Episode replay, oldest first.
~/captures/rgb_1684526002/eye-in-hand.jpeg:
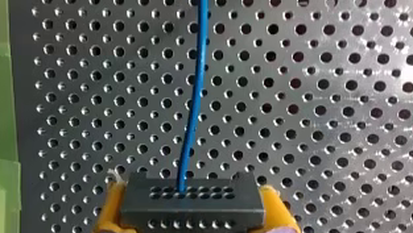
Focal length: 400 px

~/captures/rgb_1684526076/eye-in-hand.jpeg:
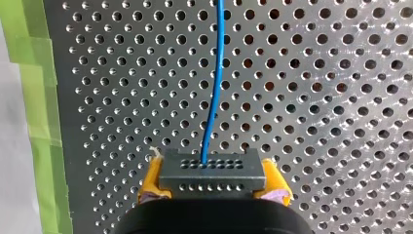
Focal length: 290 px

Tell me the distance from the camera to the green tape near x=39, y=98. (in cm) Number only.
31
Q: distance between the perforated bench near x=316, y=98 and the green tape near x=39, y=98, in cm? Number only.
28
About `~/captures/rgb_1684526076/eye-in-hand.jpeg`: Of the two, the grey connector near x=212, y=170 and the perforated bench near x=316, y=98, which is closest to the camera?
grey connector
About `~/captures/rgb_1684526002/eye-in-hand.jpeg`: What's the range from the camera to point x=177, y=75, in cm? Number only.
32
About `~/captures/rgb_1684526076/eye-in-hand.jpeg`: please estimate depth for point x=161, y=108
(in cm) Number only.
29
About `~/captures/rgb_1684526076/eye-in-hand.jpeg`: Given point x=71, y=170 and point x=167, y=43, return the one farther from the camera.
point x=71, y=170
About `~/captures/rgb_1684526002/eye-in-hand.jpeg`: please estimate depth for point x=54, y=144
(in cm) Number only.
34
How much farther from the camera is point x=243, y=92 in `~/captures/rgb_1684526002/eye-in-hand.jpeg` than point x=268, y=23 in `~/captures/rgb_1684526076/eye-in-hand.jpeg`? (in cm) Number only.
7
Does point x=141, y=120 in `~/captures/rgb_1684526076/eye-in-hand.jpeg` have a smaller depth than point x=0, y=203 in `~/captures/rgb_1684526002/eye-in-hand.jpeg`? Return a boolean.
True
